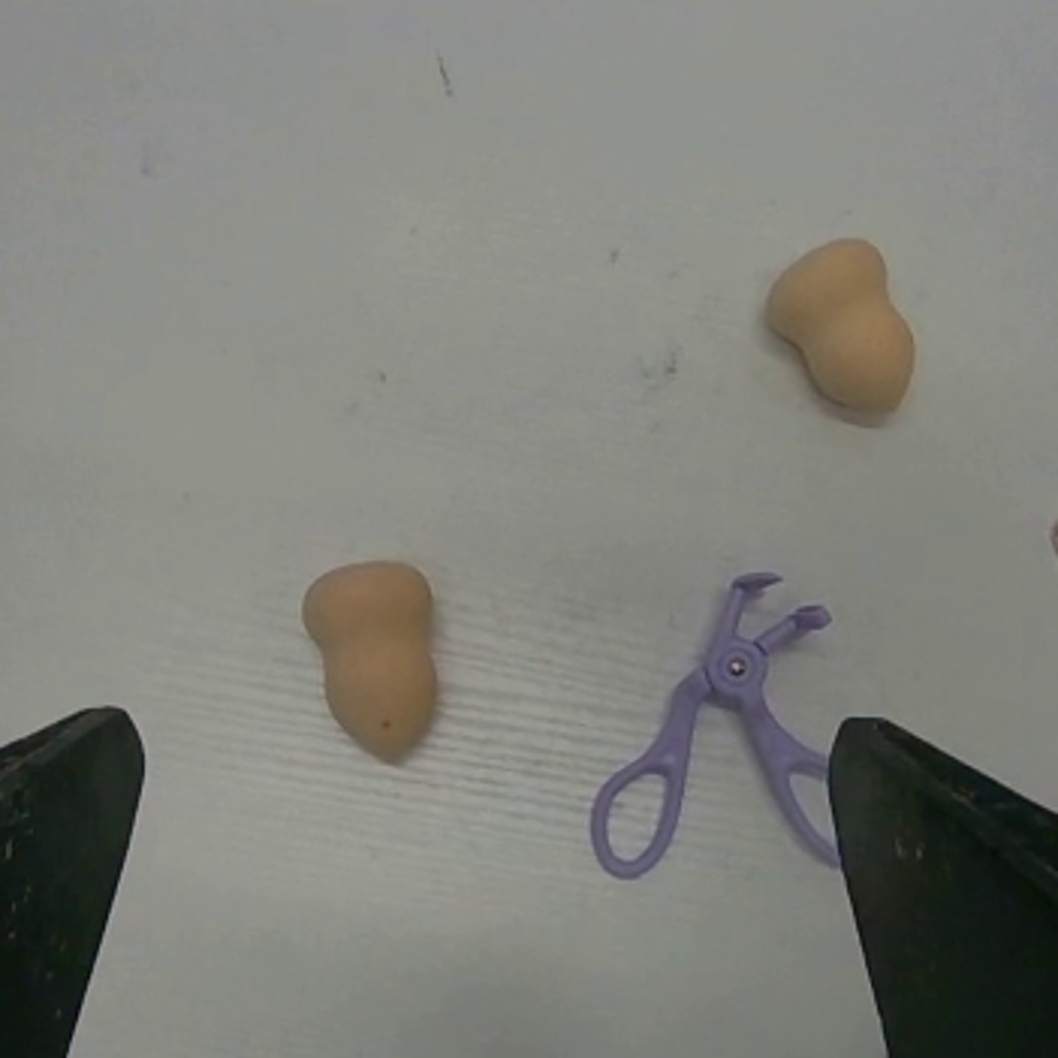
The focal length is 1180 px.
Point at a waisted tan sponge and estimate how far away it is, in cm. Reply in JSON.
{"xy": [375, 652], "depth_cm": 33.5}
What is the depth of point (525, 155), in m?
0.406
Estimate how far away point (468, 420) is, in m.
0.383
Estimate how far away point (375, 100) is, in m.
0.409
